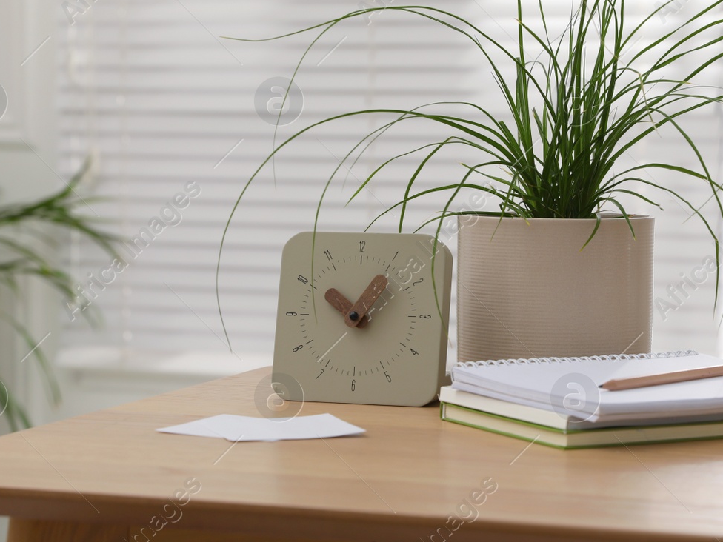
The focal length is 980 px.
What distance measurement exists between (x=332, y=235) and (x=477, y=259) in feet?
0.52

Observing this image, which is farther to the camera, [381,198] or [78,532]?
[381,198]

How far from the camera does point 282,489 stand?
0.68 meters

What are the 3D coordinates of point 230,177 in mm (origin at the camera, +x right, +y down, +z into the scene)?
(-291, -208, 2198)

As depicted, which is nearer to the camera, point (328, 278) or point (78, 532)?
point (78, 532)

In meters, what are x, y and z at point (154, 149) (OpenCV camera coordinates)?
(-0.46, -0.27, 2.24)

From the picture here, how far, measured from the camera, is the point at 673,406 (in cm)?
81

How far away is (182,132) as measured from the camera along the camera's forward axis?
7.29 feet

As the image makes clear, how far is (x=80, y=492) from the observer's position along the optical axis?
663 millimetres

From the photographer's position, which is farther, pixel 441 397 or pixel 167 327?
pixel 167 327

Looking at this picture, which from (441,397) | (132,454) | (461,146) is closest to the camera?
(132,454)

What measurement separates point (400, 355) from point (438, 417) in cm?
9

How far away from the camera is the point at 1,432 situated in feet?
7.62

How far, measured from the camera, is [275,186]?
85.3 inches

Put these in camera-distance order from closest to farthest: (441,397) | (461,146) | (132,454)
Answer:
(132,454)
(441,397)
(461,146)

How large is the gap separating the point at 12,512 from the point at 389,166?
1.47 m

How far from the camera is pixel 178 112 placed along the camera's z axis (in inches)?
87.6

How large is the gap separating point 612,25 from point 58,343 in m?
1.42

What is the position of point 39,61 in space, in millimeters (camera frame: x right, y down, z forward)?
(-726, -474, 2263)

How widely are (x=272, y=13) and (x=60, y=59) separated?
511 millimetres

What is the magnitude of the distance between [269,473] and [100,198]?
1646 millimetres

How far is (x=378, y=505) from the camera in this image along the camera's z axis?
0.63 meters

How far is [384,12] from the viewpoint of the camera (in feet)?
6.78
